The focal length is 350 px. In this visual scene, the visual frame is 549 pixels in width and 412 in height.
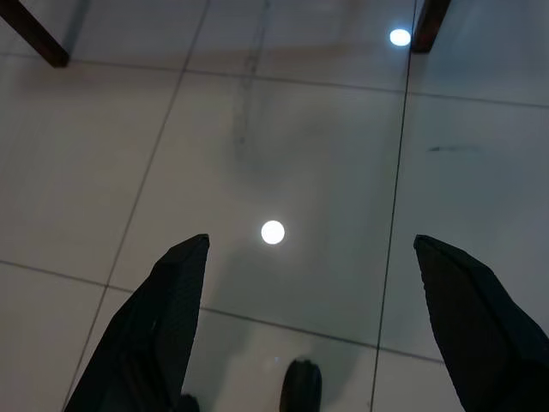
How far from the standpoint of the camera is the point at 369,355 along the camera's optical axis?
2.095 feet

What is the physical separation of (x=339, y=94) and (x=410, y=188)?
282 millimetres

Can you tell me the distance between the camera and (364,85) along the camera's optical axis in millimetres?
834

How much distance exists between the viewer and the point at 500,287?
3.14 inches

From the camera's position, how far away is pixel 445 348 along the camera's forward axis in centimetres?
9.1

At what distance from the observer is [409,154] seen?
0.763 meters

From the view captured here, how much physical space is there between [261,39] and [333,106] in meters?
0.277

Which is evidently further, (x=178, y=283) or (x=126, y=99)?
(x=126, y=99)

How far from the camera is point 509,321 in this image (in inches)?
2.80

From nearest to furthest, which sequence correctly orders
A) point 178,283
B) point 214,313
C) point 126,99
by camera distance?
point 178,283 < point 214,313 < point 126,99

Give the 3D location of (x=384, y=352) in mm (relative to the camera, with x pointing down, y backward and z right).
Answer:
(264, -636, 202)

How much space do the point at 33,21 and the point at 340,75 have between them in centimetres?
76.0

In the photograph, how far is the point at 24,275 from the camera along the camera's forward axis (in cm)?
80.3

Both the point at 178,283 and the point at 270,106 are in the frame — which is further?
the point at 270,106

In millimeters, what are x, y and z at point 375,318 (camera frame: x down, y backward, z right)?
(209, -658, 191)

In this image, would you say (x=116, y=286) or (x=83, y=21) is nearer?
(x=116, y=286)

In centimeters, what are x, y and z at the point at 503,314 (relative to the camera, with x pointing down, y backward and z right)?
(2.2, -7.2, 4.8)

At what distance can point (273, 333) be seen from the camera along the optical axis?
675 millimetres

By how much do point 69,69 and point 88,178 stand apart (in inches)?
13.81

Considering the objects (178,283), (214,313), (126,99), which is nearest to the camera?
(178,283)

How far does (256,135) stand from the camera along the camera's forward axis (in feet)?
2.719

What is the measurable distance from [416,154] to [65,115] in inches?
34.61

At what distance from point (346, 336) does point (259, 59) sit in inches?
26.99
